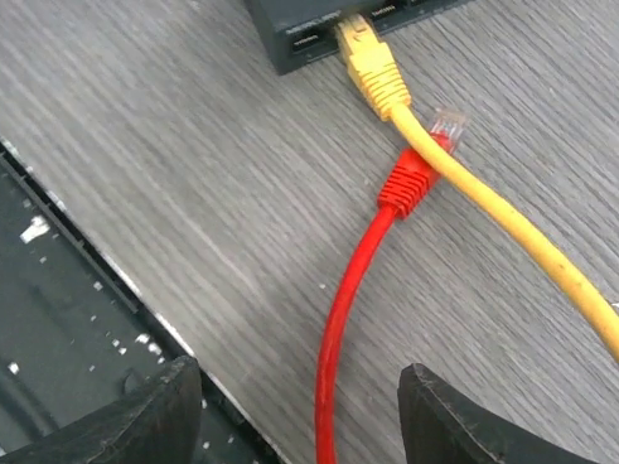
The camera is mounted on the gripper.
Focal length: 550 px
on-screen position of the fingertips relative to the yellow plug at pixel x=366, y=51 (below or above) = below
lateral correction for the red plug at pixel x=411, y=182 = right
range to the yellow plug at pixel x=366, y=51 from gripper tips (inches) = 4.2
